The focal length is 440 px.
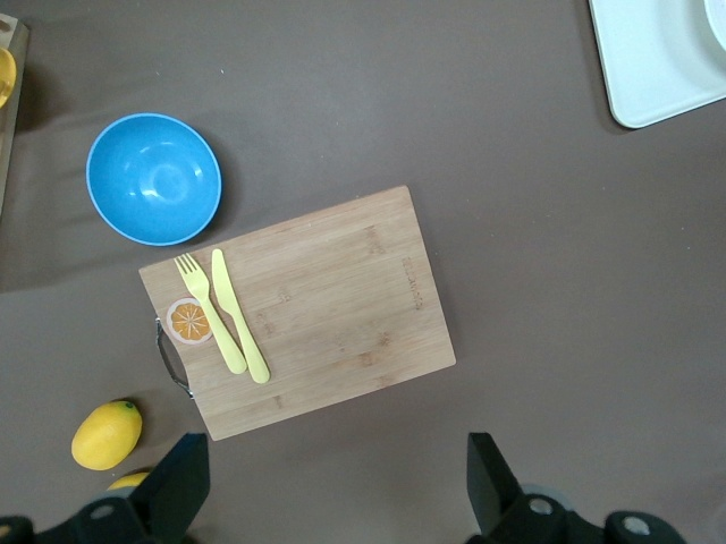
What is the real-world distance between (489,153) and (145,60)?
0.40m

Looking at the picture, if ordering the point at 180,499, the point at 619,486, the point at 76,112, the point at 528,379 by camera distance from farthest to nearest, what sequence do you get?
the point at 619,486 → the point at 528,379 → the point at 76,112 → the point at 180,499

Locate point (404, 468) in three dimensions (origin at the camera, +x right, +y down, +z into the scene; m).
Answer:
(0.052, 0.265, 0.604)

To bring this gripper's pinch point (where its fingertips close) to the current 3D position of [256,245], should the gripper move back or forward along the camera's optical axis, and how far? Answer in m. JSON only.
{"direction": "forward", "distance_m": 0.349}

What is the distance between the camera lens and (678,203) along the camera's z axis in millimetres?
561

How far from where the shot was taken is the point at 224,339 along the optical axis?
52.6cm

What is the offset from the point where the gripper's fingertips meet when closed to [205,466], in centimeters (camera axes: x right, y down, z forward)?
(-4.5, 0.3, -1.3)

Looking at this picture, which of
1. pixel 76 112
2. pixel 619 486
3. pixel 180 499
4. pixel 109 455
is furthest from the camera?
pixel 619 486

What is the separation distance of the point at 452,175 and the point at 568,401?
1.159 ft

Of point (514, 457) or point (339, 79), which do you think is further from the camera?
point (514, 457)

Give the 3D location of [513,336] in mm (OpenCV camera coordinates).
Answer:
(193, 78, 578)

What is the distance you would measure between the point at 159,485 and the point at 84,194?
19.18 inches

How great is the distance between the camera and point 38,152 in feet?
1.59

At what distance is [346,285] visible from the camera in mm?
532

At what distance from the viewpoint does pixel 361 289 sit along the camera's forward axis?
53.4 cm

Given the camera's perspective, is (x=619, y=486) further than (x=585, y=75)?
Yes

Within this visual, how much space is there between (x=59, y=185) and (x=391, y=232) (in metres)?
0.38

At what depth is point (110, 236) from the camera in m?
0.51

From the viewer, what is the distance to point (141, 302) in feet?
1.73

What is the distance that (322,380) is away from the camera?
0.55 m

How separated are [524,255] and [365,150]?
23.9 cm

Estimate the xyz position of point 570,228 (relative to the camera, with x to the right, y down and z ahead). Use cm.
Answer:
(25.8, -6.2, 55.6)

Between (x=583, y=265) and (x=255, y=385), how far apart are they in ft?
1.46

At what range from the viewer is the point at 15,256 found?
1.652 feet

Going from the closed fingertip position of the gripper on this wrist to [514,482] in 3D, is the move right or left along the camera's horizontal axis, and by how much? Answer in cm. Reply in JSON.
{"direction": "right", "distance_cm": 5.0}

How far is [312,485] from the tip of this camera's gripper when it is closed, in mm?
491
